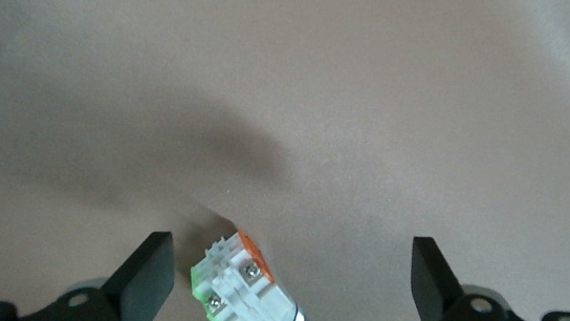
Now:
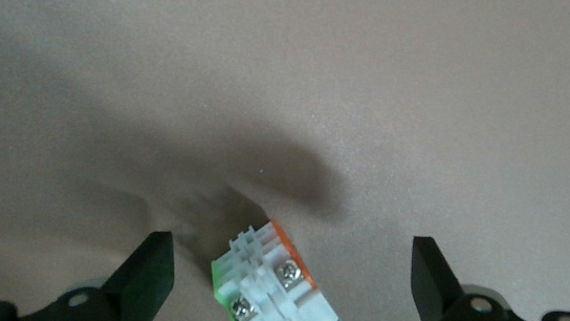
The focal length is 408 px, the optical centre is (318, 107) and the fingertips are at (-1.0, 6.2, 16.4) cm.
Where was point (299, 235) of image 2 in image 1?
[264, 241]
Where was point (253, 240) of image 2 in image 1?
[223, 248]
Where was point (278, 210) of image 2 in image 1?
[244, 222]
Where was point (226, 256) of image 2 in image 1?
[203, 262]
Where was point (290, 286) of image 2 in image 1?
[252, 282]
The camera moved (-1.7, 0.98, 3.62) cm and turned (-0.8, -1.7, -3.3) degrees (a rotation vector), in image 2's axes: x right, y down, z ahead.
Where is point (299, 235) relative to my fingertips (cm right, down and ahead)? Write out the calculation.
Match in image 1: (264, 241)
Lens distortion: small
Without the rotation = (264, 241) rotated by (0.8, 1.7, 3.3) degrees = (269, 231)
Disparity in x = 269 − 299 = -30 px
Pixels from centre = 269 − 318 = -49 px
Depth = (focal length × move right − pixels from centre × move ahead) / disparity = (408 × (-1.7) − (-49) × 3.62) / (-30) = (-693.6 − (-177.38)) / (-30) = -516.22 / (-30) = 17.2 cm
Right of the camera = (x − centre x) × depth / focal length = (299 − 318) × 17.2 / 408 = -0.8 cm
Down from the camera = (y − centre y) × depth / focal length = (235 − 107) × 17.2 / 408 = 5.4 cm
Offset = (right, down, depth) − fingertips = (-0.8, 5.4, 17.2) − (-1.0, 6.2, 16.4) = (0.2, -0.8, 0.8) cm
Would closing now pinch that exact spot? maybe
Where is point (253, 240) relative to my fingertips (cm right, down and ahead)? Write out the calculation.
Match in image 1: (223, 248)
Lens distortion: small
Without the rotation = (223, 248) rotated by (0.8, 1.7, 3.3) degrees = (228, 235)
Disparity in x = 228 − 253 = -25 px
Pixels from centre = 228 − 318 = -90 px
Depth = (focal length × move right − pixels from centre × move ahead) / disparity = (408 × (-1.7) − (-90) × 3.62) / (-25) = (-693.6 − (-325.8)) / (-25) = -367.8 / (-25) = 14.7 cm
Right of the camera = (x − centre x) × depth / focal length = (253 − 318) × 14.7 / 408 = -2.3 cm
Down from the camera = (y − centre y) × depth / focal length = (240 − 107) × 14.7 / 408 = 4.8 cm
Offset = (right, down, depth) − fingertips = (-2.3, 4.8, 14.7) − (-1.0, 6.2, 16.4) = (-1.3, -1.4, -1.7) cm
Would closing now pinch that exact spot? maybe
